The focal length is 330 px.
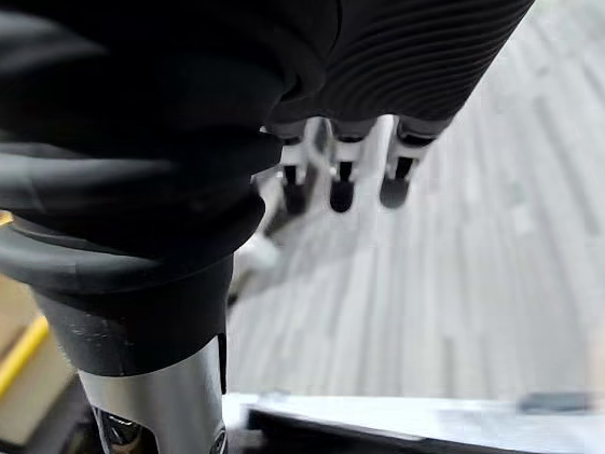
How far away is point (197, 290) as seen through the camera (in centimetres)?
7.1

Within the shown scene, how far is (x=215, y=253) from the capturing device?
6.7 centimetres

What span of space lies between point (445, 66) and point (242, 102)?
46mm

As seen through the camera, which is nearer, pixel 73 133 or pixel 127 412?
pixel 73 133

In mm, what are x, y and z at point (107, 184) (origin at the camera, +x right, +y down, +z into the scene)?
(-30, -6, 50)

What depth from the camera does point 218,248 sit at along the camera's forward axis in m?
0.07

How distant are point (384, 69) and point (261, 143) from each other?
3.2 centimetres

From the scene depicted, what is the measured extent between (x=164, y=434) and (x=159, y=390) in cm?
1.4

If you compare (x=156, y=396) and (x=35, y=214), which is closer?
(x=35, y=214)

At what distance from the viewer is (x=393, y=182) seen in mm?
159

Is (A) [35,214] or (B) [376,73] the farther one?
(B) [376,73]

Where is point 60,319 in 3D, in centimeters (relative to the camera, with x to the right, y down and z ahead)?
(-4.8, 1.8, 6.3)

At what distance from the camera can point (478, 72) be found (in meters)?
0.08

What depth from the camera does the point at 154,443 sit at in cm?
8.0

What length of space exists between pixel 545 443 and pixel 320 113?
211 millimetres

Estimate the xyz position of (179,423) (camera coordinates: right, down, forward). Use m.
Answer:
(-0.032, 0.052, 0.082)

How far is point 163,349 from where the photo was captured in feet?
0.23

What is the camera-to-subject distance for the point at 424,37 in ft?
0.21

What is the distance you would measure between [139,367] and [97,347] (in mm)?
10

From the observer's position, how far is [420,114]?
0.09 meters

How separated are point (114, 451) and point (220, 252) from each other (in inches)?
2.41
